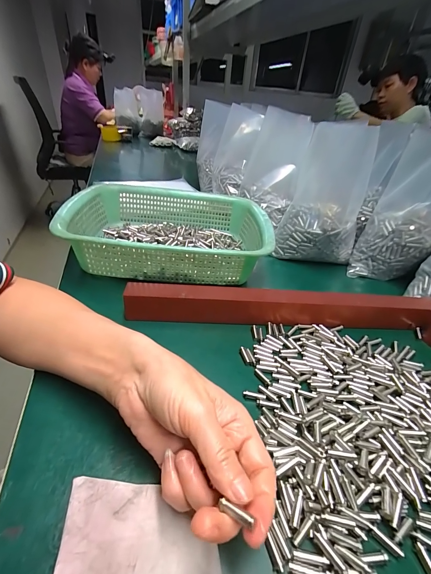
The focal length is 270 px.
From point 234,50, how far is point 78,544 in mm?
1777

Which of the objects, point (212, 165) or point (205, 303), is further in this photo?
point (212, 165)

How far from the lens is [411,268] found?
44.1cm

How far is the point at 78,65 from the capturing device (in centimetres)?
166.0

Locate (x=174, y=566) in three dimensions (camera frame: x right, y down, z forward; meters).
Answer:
(-0.024, 0.161, 0.157)

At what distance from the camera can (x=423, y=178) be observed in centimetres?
40.0

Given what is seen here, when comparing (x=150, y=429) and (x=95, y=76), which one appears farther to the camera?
(x=95, y=76)

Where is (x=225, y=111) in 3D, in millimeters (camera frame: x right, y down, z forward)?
(23, -419, 650)

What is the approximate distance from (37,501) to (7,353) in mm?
128

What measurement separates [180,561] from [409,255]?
46.8 cm

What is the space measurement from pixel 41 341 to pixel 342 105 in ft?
4.943

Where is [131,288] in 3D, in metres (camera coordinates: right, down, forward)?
(-0.100, 0.001, 0.325)

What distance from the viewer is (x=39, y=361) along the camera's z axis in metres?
0.228

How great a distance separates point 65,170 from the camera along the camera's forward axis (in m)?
1.926

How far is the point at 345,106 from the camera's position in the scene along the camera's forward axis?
124.4 cm

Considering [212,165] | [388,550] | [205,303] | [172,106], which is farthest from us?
[172,106]

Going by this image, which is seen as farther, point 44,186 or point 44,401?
point 44,186

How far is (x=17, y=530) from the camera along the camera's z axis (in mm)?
163

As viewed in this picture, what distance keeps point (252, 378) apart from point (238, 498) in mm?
136

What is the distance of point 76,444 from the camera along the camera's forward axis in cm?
20.6

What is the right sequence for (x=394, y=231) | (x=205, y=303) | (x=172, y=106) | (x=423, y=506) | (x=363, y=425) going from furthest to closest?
(x=172, y=106) > (x=394, y=231) > (x=205, y=303) > (x=363, y=425) > (x=423, y=506)

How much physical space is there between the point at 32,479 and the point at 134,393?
0.093 m

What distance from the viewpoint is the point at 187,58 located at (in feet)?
3.912
